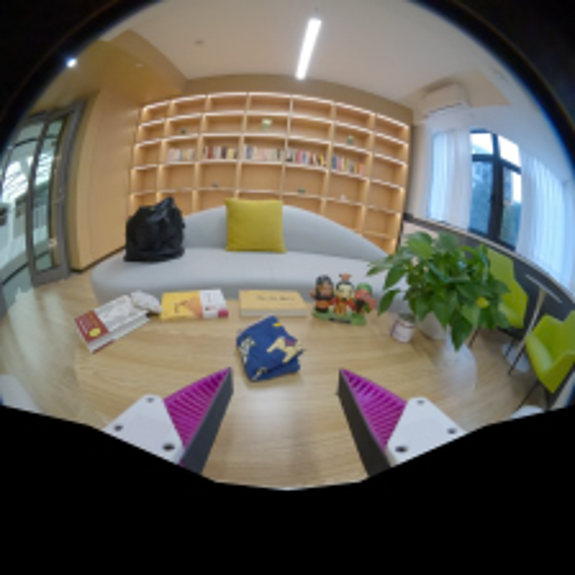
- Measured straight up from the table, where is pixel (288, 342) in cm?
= 5.9
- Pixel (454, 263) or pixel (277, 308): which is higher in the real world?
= pixel (454, 263)
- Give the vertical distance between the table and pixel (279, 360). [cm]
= 4.3
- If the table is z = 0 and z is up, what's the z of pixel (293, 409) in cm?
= 0.0
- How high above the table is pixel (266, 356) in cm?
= 4.3
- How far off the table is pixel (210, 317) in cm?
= 0.0
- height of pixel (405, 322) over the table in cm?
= 6.6
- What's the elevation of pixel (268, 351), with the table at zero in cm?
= 4.6
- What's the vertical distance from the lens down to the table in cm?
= 35.1
